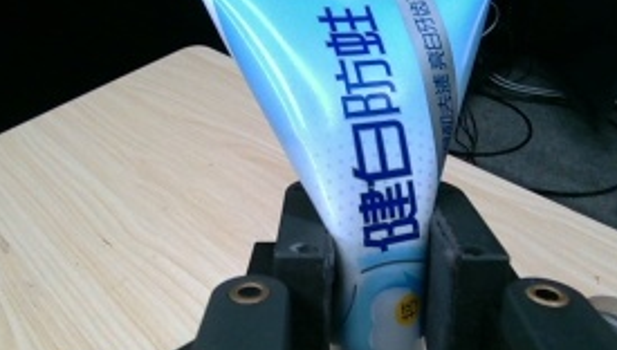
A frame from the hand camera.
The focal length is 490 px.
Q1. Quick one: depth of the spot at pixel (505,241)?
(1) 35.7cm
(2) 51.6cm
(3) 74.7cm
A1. (1)

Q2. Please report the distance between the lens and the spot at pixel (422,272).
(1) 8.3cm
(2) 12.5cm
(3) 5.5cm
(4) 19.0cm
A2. (1)

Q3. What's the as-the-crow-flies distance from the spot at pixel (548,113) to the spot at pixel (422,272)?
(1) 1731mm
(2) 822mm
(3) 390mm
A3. (1)

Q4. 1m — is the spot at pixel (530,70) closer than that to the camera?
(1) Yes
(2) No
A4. (2)

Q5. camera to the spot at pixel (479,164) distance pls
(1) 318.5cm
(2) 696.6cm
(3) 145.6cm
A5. (3)

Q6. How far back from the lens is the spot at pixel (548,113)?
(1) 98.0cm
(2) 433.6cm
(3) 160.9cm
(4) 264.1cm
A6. (3)

